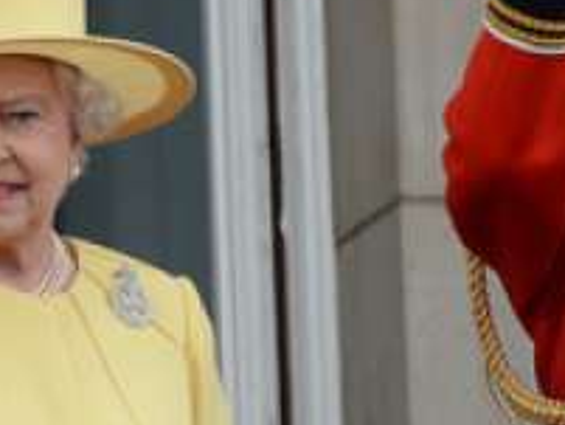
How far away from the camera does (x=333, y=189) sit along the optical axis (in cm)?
2058

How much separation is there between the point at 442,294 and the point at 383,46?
1.47ft

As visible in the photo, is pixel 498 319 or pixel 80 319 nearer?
pixel 80 319

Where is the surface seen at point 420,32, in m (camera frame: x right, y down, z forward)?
(0.22, -0.28, 20.39)

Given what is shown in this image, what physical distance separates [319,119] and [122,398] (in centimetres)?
451

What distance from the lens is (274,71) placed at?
2061cm

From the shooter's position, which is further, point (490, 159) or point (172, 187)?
point (172, 187)

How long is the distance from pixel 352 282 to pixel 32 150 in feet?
14.7

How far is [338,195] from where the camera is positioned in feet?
67.5

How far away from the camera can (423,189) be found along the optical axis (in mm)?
20280

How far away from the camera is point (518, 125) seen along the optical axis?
1585cm

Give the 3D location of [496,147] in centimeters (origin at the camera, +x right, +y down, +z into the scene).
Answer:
(26, -8, 1586)

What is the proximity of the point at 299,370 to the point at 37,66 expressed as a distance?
13.4ft

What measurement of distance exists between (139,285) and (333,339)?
4.01 metres

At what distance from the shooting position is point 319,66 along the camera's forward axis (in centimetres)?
2061

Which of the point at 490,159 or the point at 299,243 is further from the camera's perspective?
the point at 299,243

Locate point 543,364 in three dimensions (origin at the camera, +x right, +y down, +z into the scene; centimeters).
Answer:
(33, 19, 1636)

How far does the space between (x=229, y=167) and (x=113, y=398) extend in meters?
4.40

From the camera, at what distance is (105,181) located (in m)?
21.0

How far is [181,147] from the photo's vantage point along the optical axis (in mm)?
20611

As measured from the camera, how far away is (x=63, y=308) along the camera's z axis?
53.1 feet
